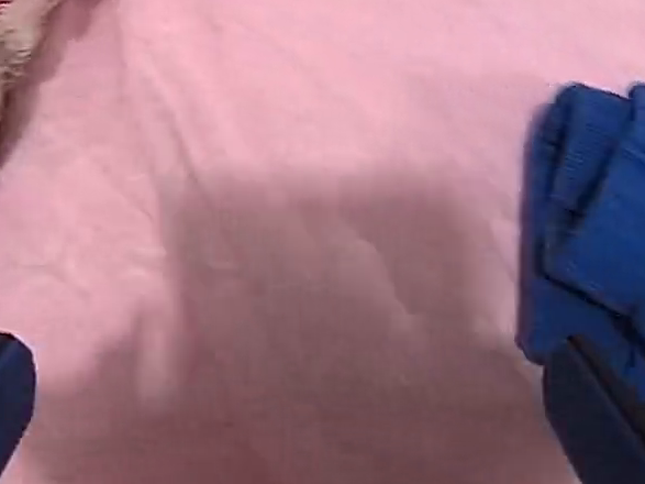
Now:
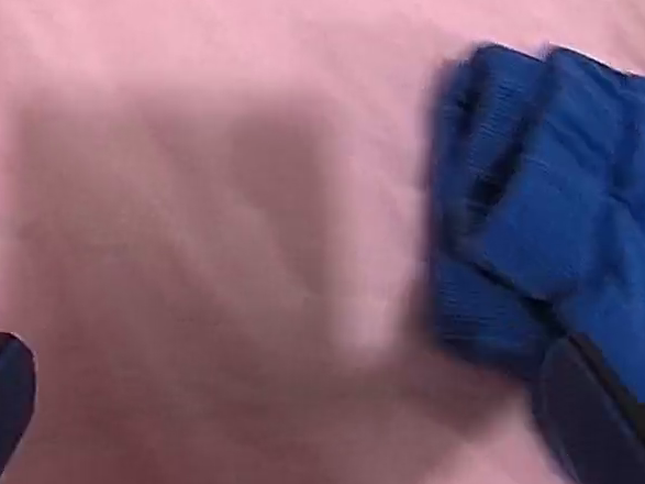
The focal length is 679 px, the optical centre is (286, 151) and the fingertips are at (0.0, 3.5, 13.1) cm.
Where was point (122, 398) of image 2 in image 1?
[241, 411]
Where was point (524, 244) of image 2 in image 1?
[599, 261]
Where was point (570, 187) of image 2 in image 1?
out of view
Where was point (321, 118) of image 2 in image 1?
[427, 160]
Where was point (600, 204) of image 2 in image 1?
out of view
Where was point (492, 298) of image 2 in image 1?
[581, 316]
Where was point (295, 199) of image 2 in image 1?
[400, 231]
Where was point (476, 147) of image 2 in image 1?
[562, 178]
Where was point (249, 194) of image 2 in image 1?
[359, 227]
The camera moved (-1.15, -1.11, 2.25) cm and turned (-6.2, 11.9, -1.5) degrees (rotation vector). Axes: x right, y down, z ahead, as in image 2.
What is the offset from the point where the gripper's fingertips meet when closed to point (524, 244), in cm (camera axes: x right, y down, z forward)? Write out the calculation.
Same point in image 1: (599, 261)
Lens distortion: too large to triangulate
Depth ≈ 17.9 cm
Right of the camera ≈ 6.6 cm
Down from the camera ≈ 2.6 cm
Offset = (right, down, depth) - fingertips = (6.6, 2.6, 17.9) - (0.0, 3.5, 13.1) = (6.6, -0.9, 4.8) cm
Between the fingers? no
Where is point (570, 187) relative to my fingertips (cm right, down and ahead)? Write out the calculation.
Same point in image 1: out of view, so can't triangulate
Depth ≈ 19.3 cm
Right of the camera ≈ 8.6 cm
Down from the camera ≈ 1.1 cm
Offset = (right, down, depth) - fingertips = (8.6, 1.1, 19.3) - (0.0, 3.5, 13.1) = (8.6, -2.4, 6.2) cm
Between the fingers? no
